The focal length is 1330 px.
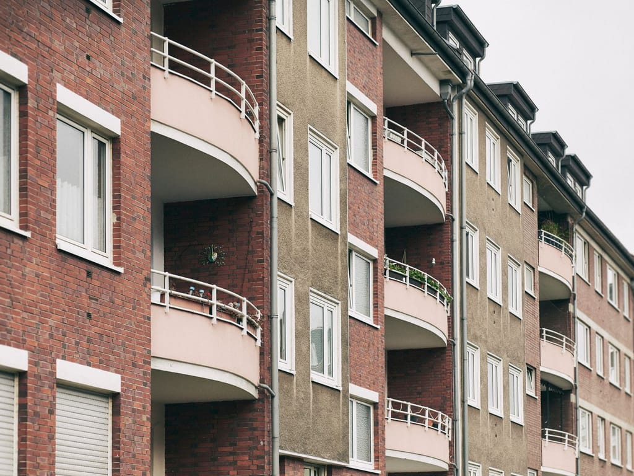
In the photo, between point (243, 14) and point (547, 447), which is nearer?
point (243, 14)

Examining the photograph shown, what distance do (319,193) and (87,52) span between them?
8.11m

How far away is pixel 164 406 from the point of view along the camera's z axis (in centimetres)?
2074

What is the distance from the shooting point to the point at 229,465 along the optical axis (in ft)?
65.7

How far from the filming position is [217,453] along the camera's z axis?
2014 centimetres

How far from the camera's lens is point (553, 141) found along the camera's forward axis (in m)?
44.8

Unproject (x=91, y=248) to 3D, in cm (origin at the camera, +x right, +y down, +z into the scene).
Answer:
(-269, 13, 1589)

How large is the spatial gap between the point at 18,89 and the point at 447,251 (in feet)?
57.9

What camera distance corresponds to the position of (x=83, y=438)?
1551cm

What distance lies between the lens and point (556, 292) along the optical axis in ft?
140

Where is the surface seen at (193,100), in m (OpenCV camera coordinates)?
(-1.70, -1.89, 18.33)

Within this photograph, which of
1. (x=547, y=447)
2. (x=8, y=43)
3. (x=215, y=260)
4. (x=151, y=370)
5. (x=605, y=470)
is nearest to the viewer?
(x=8, y=43)

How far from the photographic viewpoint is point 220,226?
20.9 metres

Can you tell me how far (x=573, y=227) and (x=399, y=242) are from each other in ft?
48.3

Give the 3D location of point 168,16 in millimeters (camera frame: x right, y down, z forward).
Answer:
(-2401, -3570, 21443)

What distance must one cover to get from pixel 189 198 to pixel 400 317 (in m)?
7.68

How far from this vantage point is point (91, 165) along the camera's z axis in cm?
1610

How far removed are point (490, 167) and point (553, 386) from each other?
9882 mm

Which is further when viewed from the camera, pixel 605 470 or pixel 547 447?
pixel 605 470

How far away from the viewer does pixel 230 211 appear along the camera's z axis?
20828mm

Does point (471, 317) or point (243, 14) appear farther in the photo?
point (471, 317)

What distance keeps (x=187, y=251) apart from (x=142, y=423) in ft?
15.8

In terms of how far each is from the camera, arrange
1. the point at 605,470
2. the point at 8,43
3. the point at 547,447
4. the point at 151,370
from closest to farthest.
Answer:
the point at 8,43
the point at 151,370
the point at 547,447
the point at 605,470
